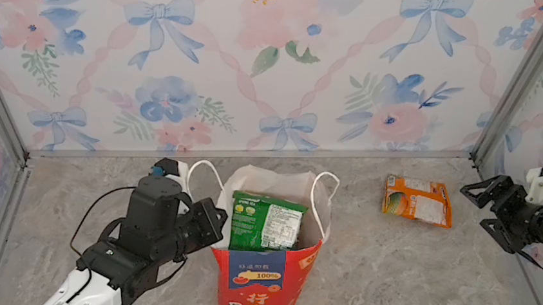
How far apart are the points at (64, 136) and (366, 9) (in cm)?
77.6
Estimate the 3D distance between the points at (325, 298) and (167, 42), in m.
0.636
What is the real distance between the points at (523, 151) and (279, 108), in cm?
57.5
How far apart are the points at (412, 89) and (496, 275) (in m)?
0.454
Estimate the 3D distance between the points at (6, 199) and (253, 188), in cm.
67.2
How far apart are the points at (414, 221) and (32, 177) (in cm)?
92.6
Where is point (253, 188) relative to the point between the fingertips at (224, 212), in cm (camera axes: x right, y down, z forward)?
5.3, -4.3, 7.9
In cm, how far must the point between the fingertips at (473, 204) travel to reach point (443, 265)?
19.3
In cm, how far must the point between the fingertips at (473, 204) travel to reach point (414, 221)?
20.8
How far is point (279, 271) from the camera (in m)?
0.774
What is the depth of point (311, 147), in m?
1.266
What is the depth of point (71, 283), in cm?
53.9
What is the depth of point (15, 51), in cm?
103.7
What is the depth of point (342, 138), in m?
1.243
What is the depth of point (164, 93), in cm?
114.0
